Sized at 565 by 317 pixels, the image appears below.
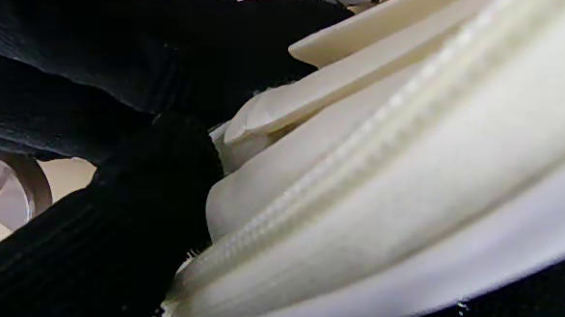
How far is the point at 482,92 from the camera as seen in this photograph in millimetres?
56

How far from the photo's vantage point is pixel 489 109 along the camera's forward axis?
0.057m

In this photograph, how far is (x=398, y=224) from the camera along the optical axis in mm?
69

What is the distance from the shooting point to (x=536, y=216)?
0.201ft

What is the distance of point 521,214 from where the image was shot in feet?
0.202

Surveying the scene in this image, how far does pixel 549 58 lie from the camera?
0.173 ft

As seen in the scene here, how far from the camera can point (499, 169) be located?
0.060 meters

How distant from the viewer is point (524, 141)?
0.058 meters

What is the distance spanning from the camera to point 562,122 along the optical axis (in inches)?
2.18
